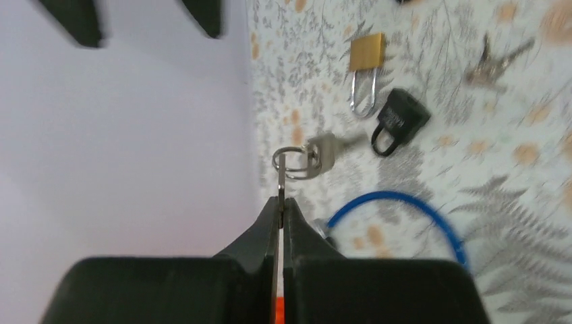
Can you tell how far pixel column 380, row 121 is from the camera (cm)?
37.7 cm
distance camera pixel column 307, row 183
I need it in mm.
557 mm
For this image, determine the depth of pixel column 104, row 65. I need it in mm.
597 mm
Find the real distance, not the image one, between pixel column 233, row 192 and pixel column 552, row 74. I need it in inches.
23.9 in
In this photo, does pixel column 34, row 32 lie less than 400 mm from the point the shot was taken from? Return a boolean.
false
